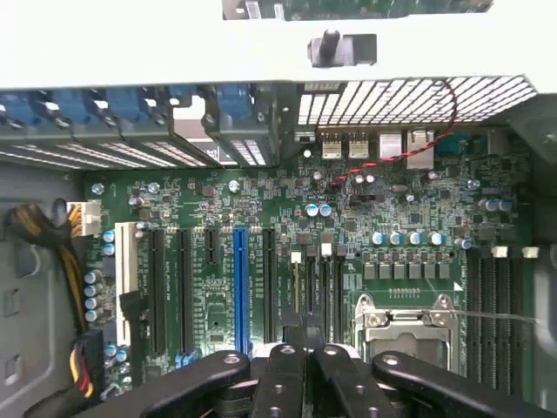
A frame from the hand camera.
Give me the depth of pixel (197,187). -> 9.7 inches
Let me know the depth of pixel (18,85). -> 3.9 inches
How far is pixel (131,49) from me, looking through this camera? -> 3.8 inches
